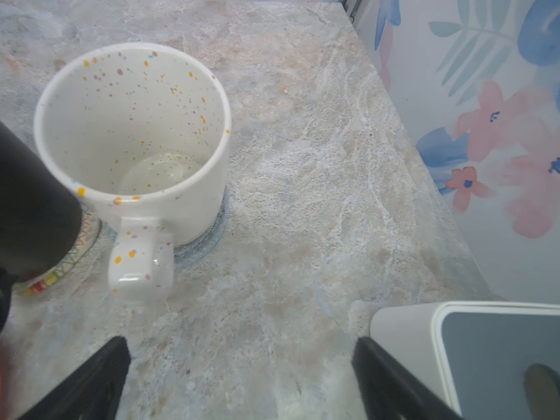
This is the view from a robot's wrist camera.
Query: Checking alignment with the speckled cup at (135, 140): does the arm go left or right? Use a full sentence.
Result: For alignment with the speckled cup at (135, 140), the direction of travel is left.
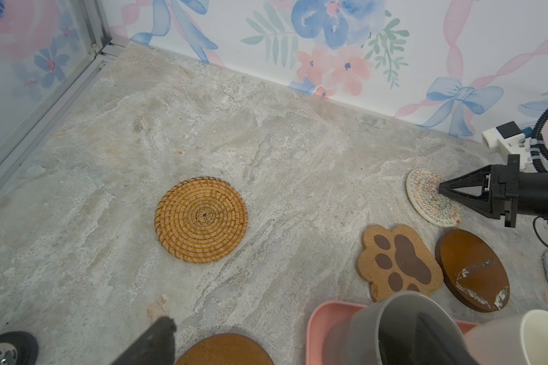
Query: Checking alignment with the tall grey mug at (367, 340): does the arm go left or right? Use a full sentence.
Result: For alignment with the tall grey mug at (367, 340), the direction of travel is right.
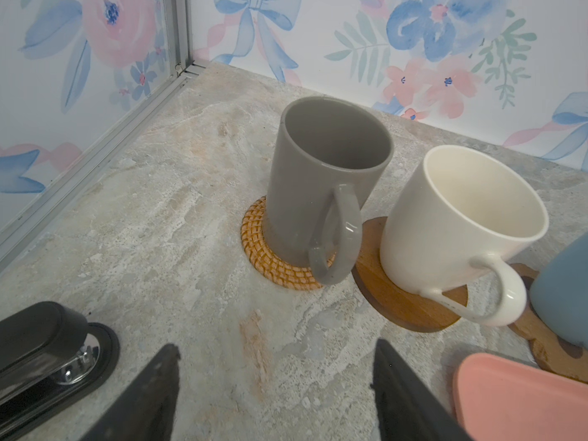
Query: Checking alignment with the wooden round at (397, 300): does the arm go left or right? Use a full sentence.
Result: For alignment with the wooden round at (397, 300), the direction of travel is right.
